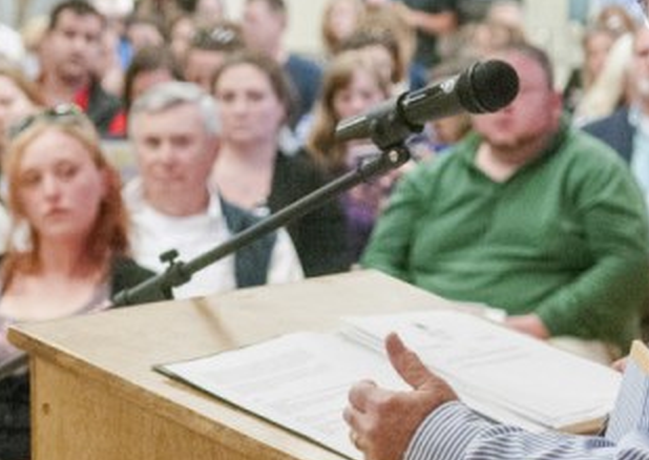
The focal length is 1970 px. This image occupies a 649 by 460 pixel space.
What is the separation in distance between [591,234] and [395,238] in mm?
476

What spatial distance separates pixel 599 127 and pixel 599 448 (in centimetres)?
411

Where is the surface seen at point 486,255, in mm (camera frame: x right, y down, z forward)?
(358, 56, 4382)

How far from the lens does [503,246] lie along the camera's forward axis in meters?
4.38

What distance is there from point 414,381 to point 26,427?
66.0 inches

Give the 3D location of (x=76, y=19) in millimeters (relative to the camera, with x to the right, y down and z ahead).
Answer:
(-827, -700, 6602)

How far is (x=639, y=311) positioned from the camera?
14.2ft

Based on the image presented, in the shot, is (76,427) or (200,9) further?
(200,9)

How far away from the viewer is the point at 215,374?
186 centimetres

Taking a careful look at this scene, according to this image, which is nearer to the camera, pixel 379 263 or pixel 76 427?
pixel 76 427

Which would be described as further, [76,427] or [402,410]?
[76,427]

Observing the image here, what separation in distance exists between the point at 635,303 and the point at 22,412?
1.57 m

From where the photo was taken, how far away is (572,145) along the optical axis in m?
4.39

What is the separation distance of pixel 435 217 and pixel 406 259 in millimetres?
133

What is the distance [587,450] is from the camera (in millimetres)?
1541

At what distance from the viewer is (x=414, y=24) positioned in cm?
1029

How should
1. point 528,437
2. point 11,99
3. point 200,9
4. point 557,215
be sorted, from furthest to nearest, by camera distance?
point 200,9 > point 11,99 > point 557,215 > point 528,437

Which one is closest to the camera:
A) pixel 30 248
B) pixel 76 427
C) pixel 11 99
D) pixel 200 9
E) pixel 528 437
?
pixel 528 437

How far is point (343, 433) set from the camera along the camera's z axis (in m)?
1.75

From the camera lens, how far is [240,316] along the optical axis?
2119 millimetres

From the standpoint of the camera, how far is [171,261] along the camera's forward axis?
2271 mm

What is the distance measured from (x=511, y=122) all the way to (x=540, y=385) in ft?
7.85

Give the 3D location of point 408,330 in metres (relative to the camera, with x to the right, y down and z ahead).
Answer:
(0.09, 0.10, 2.03)
